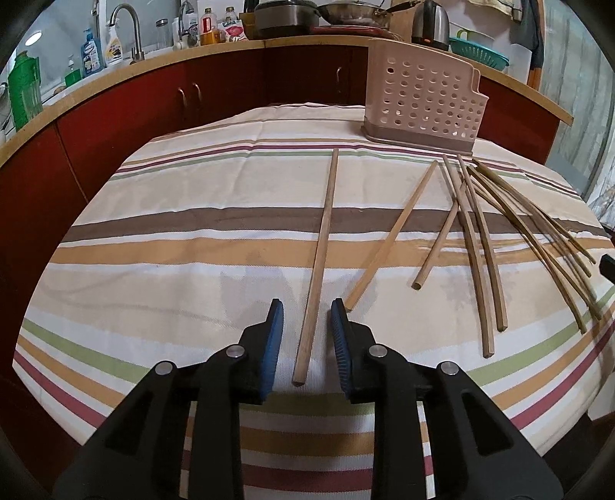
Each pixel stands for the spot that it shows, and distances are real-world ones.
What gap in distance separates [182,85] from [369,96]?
0.564 meters

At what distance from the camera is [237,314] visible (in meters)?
0.129

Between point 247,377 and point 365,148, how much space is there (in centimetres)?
28.0

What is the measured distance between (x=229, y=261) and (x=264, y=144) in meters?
0.189

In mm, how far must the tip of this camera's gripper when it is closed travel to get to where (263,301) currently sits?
26

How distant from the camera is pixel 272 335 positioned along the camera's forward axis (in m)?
0.092

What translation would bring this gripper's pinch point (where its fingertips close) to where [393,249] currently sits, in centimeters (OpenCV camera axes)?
(6.0, -3.4, 3.0)

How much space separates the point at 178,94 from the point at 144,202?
52.7 cm

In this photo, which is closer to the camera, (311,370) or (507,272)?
(311,370)

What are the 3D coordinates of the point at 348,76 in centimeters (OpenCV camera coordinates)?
(13.3, -57.6, 63.6)

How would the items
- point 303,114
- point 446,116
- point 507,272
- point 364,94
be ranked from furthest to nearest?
point 364,94 → point 303,114 → point 446,116 → point 507,272

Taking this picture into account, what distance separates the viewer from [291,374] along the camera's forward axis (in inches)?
4.20

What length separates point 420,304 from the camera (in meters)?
0.131

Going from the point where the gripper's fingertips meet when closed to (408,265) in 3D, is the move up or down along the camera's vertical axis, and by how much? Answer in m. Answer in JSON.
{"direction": "up", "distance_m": 0.023}

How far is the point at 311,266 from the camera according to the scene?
0.152 meters

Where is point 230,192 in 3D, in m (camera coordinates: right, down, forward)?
(-0.073, -0.052, 0.209)

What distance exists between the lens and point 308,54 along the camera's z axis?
632 millimetres

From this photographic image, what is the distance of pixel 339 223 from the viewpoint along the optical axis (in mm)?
179

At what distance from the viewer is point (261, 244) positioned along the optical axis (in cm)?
16.5

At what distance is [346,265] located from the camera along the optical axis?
0.153m

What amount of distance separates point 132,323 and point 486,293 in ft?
0.797

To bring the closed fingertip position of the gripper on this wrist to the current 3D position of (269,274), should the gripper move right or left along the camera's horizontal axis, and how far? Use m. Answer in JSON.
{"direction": "left", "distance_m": 0.024}

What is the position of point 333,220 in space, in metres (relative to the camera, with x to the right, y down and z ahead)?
(0.020, -0.022, 0.182)

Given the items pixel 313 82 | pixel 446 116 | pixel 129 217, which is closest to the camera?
pixel 129 217

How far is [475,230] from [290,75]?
880 mm

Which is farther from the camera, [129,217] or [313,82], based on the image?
[313,82]

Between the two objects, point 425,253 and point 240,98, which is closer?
point 425,253
